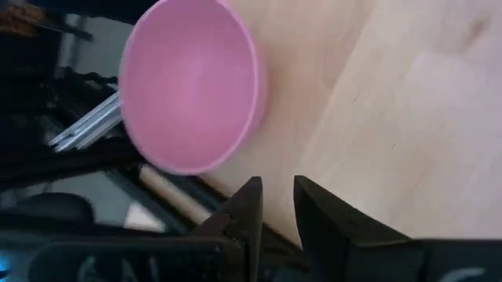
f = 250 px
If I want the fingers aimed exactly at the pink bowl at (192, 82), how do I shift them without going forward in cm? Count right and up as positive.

[-7.5, 2.1]

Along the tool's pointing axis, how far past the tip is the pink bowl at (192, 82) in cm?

17.6

